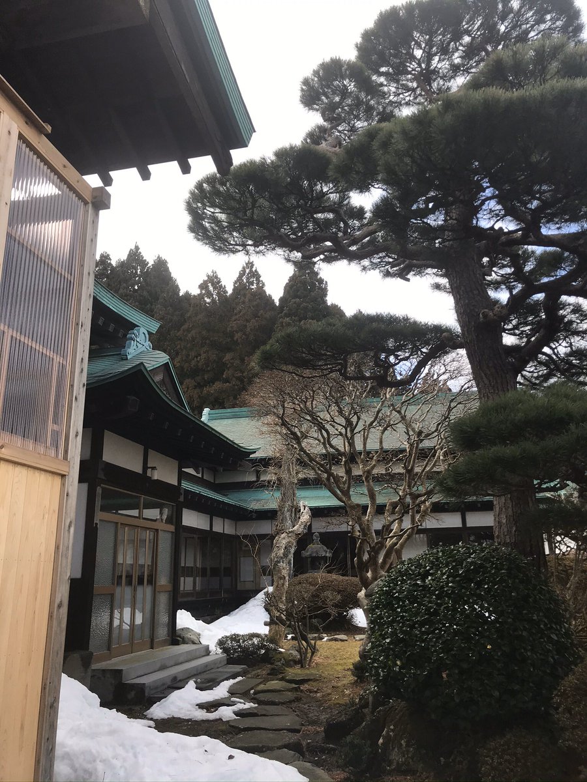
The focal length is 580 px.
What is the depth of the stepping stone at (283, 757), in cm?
460.9
